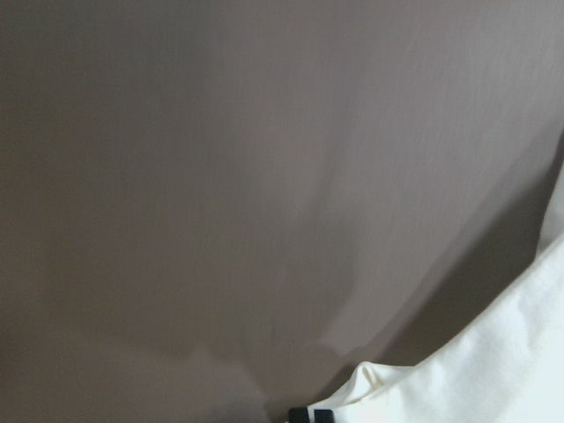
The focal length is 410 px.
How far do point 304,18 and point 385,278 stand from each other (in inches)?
5.14

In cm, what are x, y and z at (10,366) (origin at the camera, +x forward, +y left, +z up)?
(17.2, 11.5, -6.4)

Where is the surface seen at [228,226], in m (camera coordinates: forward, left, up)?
(0.187, 0.024, -0.006)

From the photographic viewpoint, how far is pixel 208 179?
187 mm

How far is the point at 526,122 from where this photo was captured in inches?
8.12

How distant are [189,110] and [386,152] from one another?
9.5 cm

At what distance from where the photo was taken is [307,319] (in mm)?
188

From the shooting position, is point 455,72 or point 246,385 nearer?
point 246,385

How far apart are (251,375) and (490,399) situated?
0.346 feet

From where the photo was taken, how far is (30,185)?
179 mm

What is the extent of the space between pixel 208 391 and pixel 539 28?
243mm

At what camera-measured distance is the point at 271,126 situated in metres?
0.193

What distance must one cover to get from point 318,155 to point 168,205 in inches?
2.87

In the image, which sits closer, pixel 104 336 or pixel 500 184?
pixel 104 336

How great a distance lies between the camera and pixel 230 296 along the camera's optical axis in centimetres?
18.5

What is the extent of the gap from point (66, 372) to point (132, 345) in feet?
0.095

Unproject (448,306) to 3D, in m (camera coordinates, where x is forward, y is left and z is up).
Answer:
(0.196, -0.079, -0.044)

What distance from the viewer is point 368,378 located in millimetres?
184

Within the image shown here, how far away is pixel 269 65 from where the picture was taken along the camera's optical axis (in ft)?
0.637

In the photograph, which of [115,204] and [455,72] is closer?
[115,204]

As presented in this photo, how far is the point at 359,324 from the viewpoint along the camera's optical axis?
191 mm
